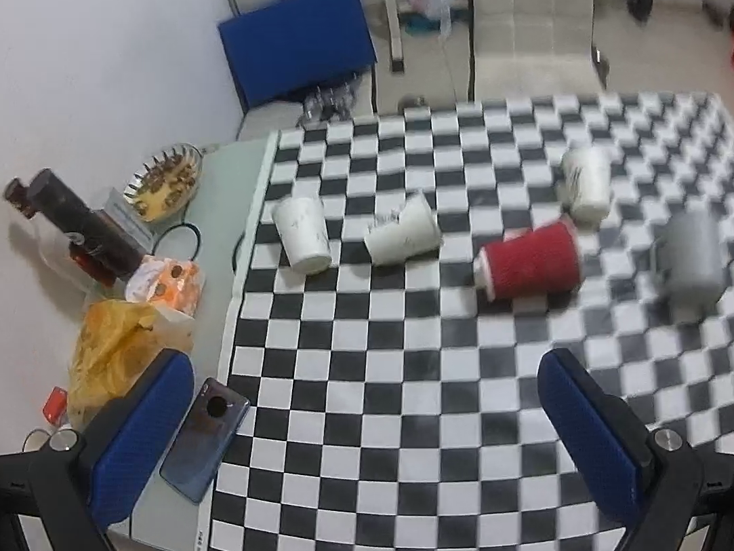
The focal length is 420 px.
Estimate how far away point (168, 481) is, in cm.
43.5
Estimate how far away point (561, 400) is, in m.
0.10
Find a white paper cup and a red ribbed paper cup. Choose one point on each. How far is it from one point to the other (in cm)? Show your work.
White paper cup: pixel (299, 216), depth ≈ 55.3 cm
Red ribbed paper cup: pixel (539, 262), depth ≈ 43.7 cm
Difference across the image ≈ 28.8 cm
Depth difference = 55.3 - 43.7 = 11.6 cm
Distance = sqrt(difference across the image^2 + depth difference^2) = sqrt(28.8^2 + 11.6^2) = 31.0 cm
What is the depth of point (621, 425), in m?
0.07
